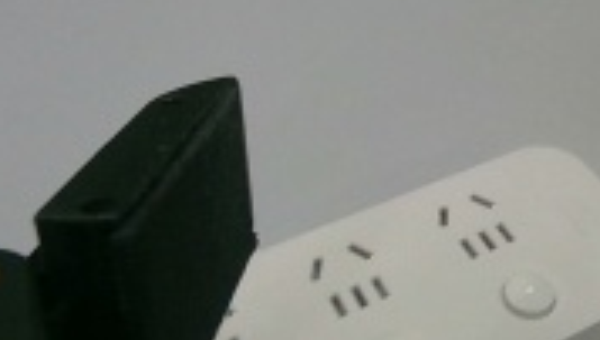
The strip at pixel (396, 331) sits 7.7 in from the camera.
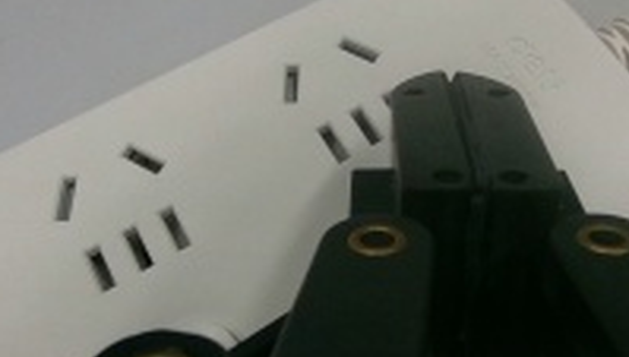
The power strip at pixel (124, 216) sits 4.6 in from the camera.
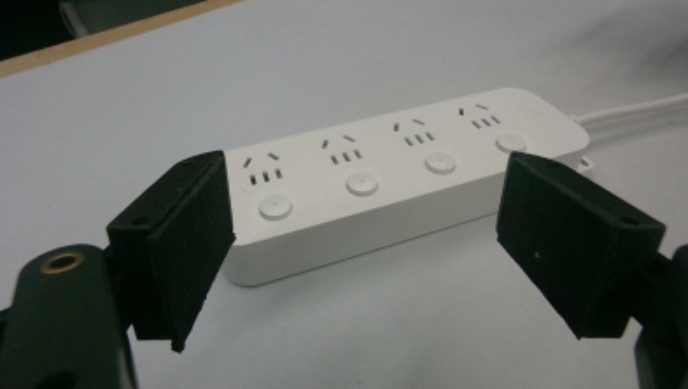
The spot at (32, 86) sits 13.2 in from the camera.
